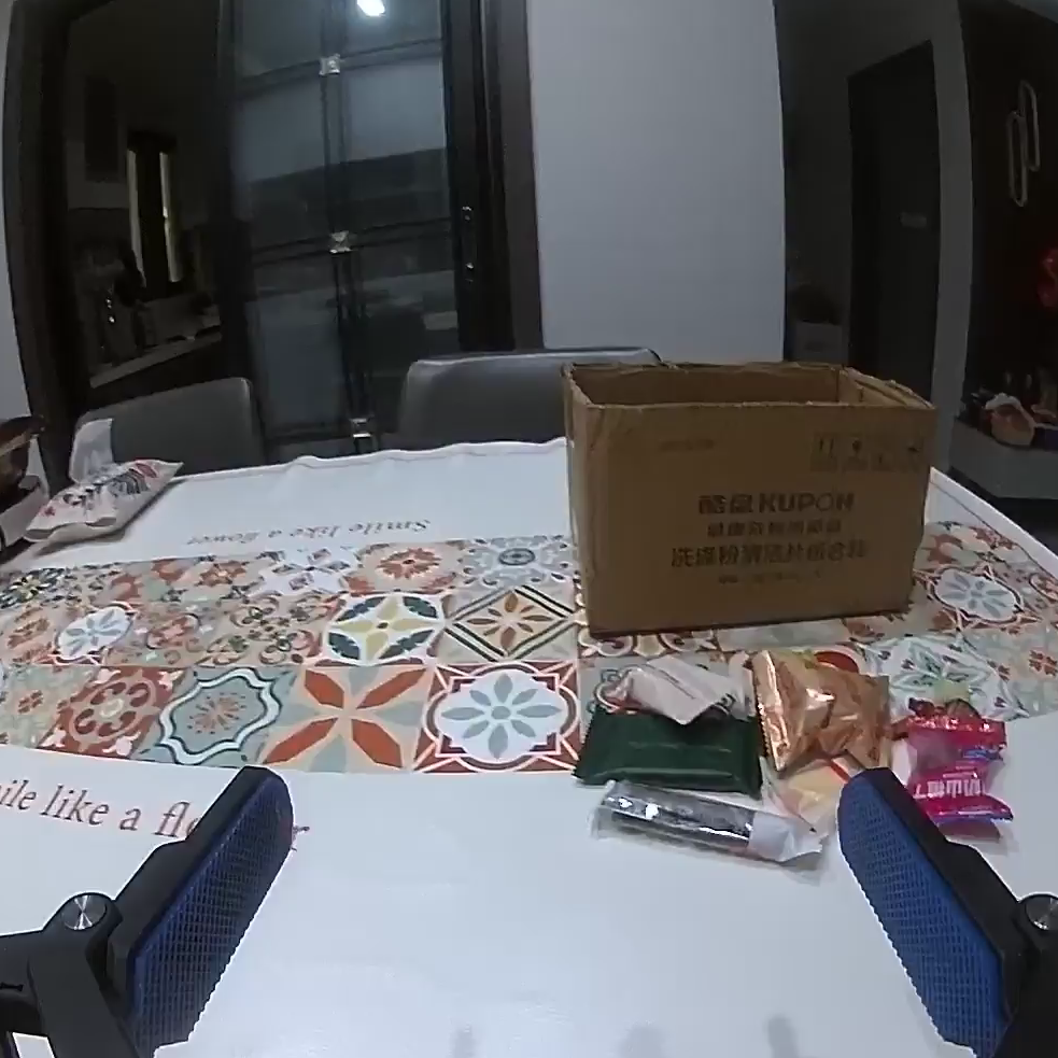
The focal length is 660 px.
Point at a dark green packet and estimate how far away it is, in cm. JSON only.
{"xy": [713, 755], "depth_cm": 31.7}
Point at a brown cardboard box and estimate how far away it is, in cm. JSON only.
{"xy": [731, 492], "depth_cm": 38.7}
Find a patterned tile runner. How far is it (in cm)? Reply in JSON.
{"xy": [384, 658], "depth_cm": 42.6}
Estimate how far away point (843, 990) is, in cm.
20.7
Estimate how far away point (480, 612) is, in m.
0.473
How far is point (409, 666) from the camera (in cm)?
41.6
